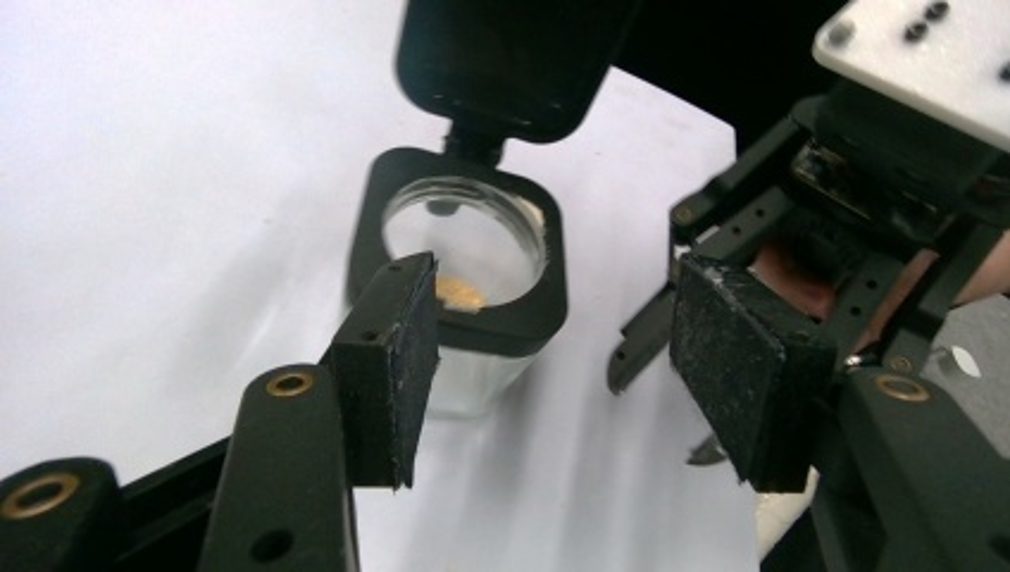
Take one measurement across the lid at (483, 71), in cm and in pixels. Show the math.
Physical size ~ 7.3 cm
Edge pixels: (398, 71), (606, 71)
Size in pixels = 606 - 398 = 208 px
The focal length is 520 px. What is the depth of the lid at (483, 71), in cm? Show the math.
Depth = focal length * physical size / size in pixels = 520 * 7.3 / 208 = 18.2 cm
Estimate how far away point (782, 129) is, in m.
0.189
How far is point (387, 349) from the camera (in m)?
0.073
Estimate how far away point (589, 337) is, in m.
0.278
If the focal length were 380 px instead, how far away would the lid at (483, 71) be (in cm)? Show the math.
Depth = focal length * physical size / size in pixels = 380 * 7.3 / 208 = 13.3 cm
